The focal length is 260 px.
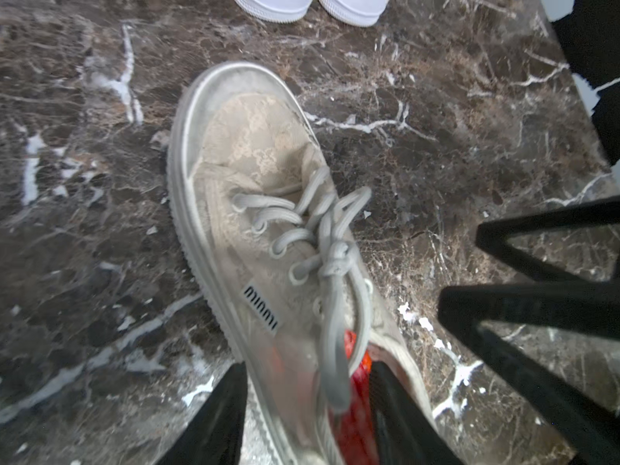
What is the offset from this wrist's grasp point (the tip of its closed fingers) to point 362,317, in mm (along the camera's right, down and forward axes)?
(24, -15, 14)

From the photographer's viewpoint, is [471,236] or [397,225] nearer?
[397,225]

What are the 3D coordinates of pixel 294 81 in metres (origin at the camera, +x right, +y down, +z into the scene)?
(-0.014, -0.123, 0.223)

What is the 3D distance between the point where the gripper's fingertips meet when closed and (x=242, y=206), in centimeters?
7.3

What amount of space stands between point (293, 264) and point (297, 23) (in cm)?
22.8

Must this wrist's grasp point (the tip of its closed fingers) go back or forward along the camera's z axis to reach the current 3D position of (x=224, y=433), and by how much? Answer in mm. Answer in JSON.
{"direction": "back", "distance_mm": 24}

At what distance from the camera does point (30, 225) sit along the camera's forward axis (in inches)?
5.45

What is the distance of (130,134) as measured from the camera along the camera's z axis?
165mm

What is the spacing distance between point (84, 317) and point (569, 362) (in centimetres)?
43.2

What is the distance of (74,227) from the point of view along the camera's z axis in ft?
0.478

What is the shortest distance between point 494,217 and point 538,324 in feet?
0.813

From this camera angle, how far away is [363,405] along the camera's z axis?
103 millimetres

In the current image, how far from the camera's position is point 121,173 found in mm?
160

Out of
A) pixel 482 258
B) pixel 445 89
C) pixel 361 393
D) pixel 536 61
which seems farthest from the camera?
pixel 536 61

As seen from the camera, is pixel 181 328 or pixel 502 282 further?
pixel 502 282

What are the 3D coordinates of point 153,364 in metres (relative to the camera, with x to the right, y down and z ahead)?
(-0.090, 0.070, 0.149)

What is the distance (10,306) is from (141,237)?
2.59 inches

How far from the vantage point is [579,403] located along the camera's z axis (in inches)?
3.20

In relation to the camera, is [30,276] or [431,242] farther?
[431,242]

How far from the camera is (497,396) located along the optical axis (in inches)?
9.47

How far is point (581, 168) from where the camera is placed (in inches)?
15.02

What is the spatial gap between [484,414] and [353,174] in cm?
22.3

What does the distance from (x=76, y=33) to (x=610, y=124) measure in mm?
734

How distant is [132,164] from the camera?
163mm

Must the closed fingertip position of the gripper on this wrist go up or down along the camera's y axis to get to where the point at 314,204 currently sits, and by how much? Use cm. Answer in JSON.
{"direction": "up", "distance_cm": 6.1}

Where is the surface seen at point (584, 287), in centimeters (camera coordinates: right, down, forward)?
(7.6, 1.4, 7.5)

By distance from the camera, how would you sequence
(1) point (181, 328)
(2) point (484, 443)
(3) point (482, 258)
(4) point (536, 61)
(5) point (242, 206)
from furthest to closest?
1. (4) point (536, 61)
2. (3) point (482, 258)
3. (2) point (484, 443)
4. (1) point (181, 328)
5. (5) point (242, 206)
